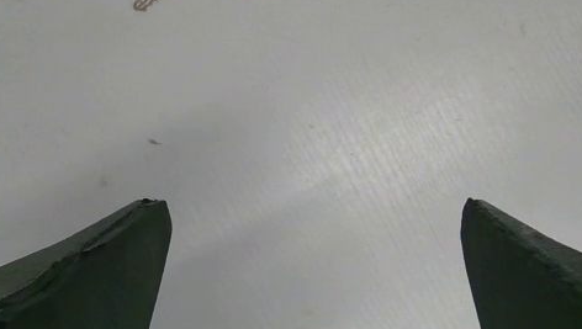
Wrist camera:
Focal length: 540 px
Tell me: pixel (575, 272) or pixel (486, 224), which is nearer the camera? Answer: Pixel (575, 272).
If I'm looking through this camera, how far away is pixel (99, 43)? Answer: 12.0in.
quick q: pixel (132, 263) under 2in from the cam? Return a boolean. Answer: False
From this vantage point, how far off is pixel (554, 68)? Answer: 12.3in.
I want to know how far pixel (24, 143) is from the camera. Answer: 12.0in.
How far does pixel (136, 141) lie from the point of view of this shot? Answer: 12.0in.
